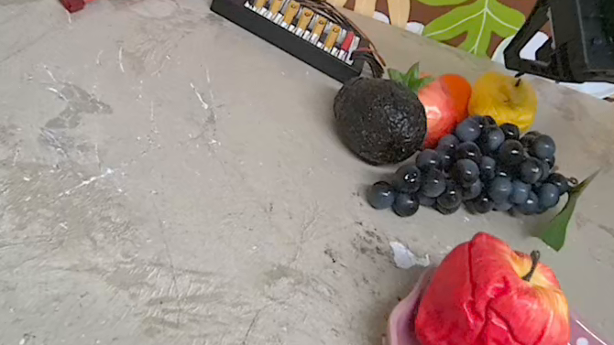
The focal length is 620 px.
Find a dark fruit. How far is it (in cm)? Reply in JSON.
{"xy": [380, 116], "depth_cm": 42.8}
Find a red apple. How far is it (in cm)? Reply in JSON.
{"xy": [491, 315], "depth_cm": 29.5}
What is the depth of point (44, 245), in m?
0.29
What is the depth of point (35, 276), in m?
0.28
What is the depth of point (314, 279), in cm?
35.2
